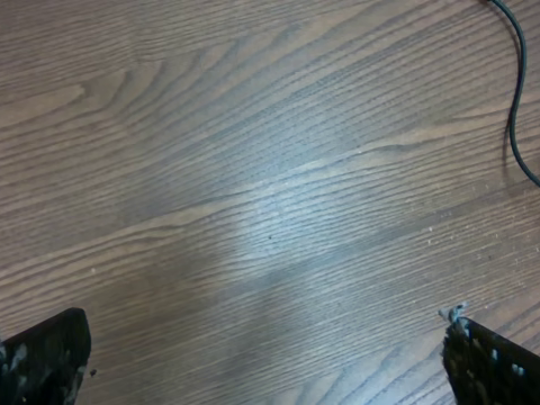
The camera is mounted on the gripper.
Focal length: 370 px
Input: Between point (514,53) and point (156,273), which is nearer the lens?
Output: point (156,273)
Input: What distance is point (267,97) from the camera at?
Output: 30.6 cm
Input: So how far away from us is point (169,144) in this picture?
Output: 29.4 cm
Input: What is the depth value of point (30,107)?
Output: 28.8 cm
Input: I want to know how far point (267,174) is from the camera.
Output: 29.8 cm
Input: Is point (440,340) in excess of 20 cm from the lens? Yes or no?
Output: yes
Input: What's the 3D distance point (267,97) to point (267,174)?
Output: 6.6 cm
